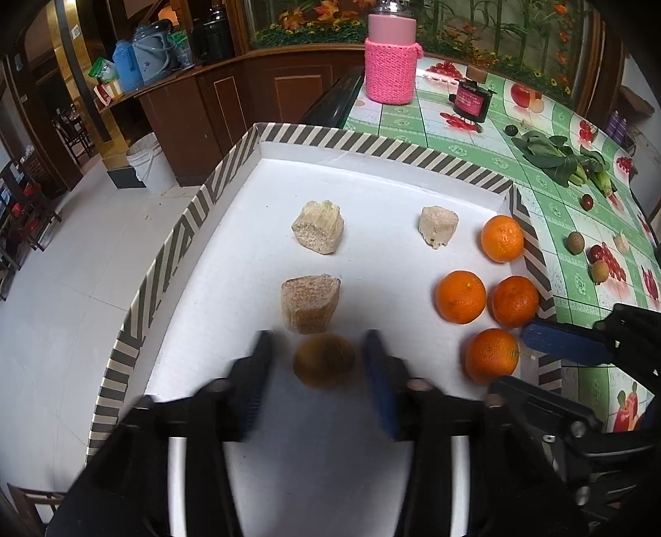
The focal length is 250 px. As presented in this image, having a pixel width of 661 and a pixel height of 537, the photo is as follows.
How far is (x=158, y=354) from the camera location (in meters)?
0.118

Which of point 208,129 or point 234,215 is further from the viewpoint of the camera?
point 208,129

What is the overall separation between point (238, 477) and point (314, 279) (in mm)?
112

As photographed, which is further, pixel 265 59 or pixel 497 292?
pixel 265 59

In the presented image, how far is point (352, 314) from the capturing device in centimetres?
13.6

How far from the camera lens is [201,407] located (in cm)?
6.4

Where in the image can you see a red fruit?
(587,201)

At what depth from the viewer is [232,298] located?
0.139m

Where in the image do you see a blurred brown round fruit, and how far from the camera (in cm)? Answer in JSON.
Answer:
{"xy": [324, 359], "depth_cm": 11.0}

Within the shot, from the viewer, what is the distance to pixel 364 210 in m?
0.176

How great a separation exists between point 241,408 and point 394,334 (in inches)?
3.53

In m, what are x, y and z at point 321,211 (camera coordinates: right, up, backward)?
(0.002, 0.032, -0.137)

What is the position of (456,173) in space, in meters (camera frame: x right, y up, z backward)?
(0.109, 0.077, -0.170)

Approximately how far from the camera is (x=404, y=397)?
0.072m

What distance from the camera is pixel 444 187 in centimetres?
18.1

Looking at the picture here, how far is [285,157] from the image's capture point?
7.82 inches

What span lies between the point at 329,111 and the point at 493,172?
0.216 m

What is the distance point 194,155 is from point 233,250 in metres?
1.396
